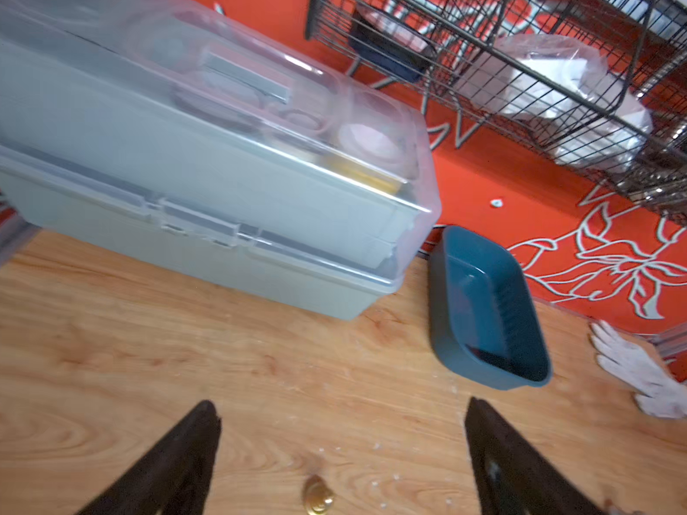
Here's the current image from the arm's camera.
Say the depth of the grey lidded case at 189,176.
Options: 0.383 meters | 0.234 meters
0.234 meters
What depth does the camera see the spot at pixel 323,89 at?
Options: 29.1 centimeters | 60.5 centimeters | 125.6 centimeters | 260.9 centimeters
29.1 centimeters
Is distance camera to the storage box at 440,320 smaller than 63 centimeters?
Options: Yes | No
Yes
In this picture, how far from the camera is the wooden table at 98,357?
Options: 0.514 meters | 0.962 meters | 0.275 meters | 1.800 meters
0.275 meters
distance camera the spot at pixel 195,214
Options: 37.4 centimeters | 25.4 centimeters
25.4 centimeters
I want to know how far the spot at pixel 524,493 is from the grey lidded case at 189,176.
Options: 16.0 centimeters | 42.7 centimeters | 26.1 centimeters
26.1 centimeters
